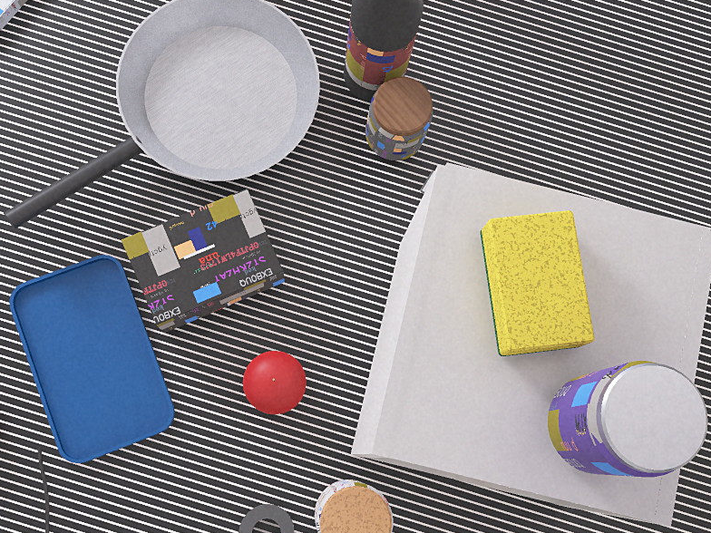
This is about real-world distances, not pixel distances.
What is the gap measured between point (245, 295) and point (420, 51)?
38.2cm

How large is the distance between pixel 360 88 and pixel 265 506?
1.646ft

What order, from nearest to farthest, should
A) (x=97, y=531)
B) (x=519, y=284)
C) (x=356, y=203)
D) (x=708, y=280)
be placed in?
(x=519, y=284) < (x=708, y=280) < (x=97, y=531) < (x=356, y=203)

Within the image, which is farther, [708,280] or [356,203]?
[356,203]

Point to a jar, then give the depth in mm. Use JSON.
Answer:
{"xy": [628, 421], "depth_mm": 652}

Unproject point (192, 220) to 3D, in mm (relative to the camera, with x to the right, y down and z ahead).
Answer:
(-183, -51, 1057)

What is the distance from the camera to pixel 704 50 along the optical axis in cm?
121.0

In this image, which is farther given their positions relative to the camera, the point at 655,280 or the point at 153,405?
the point at 153,405

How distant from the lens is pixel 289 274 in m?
1.12

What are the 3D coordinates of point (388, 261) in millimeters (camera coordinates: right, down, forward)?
(40, -6, 1130)

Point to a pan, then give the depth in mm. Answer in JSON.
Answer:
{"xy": [204, 94], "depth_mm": 1154}

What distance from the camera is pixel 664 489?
2.563 ft

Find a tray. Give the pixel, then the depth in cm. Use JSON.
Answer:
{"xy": [92, 359], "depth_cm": 108.4}

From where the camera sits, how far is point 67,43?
45.69 inches

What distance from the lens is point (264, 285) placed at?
3.544ft

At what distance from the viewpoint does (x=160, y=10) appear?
3.706ft

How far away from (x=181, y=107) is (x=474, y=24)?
0.38 m

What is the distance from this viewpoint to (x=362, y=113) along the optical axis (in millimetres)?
1165

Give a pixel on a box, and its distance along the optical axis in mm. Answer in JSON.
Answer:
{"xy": [203, 260], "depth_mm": 1048}

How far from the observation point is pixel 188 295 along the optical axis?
3.411ft

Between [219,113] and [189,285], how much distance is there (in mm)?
234
